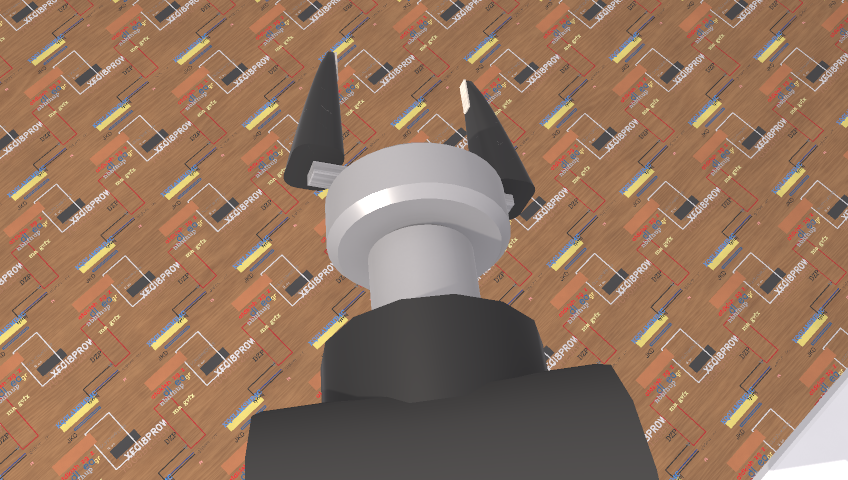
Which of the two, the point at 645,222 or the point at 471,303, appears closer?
the point at 471,303

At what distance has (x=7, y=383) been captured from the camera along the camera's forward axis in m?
1.35

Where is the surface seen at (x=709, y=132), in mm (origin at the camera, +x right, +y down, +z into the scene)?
(438, -165, 1486)

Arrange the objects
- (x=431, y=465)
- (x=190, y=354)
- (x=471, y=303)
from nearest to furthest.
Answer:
(x=431, y=465), (x=471, y=303), (x=190, y=354)

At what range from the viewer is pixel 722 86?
1.51 meters

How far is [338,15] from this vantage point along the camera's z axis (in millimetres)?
1555

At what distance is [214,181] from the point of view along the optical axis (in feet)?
4.78

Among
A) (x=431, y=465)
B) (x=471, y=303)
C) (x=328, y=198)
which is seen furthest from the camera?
(x=328, y=198)

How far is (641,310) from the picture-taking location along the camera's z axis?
138.9 cm

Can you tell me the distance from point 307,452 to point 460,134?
48.56 inches

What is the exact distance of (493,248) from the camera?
0.38m

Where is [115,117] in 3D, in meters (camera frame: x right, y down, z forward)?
(-0.475, -0.189, 1.492)

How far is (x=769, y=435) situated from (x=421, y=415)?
1.17 metres

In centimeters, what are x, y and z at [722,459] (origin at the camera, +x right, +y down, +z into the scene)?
(40.6, 29.8, 131.8)

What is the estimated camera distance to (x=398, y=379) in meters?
0.30

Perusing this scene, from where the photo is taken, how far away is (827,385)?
4.439ft

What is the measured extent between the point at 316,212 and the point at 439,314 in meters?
1.14

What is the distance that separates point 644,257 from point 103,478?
0.82 metres

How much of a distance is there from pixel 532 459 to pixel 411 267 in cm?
9.9

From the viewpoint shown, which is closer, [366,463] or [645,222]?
[366,463]

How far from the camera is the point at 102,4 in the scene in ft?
5.12

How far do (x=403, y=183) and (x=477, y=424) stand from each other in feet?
0.34
